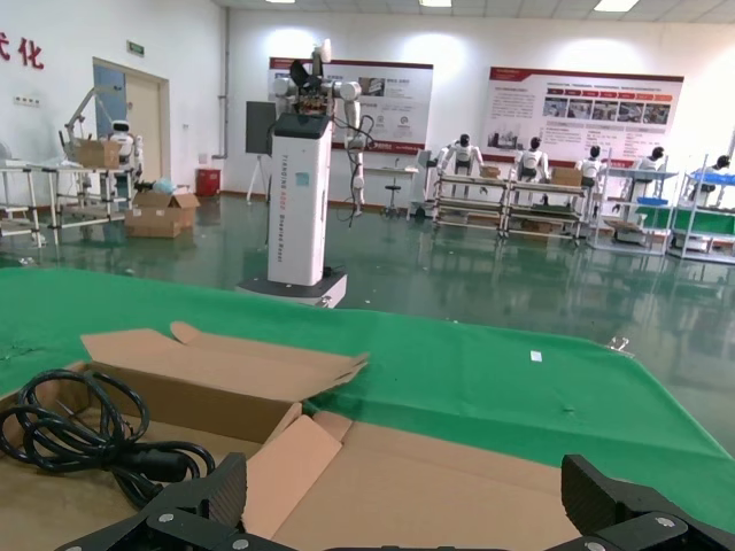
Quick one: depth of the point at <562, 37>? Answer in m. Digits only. 5.927
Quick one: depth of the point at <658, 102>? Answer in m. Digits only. 5.828
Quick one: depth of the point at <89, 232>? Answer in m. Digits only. 4.629
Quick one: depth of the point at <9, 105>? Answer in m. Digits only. 4.409
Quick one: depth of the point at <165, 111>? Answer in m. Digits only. 6.139
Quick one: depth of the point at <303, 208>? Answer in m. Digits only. 2.479
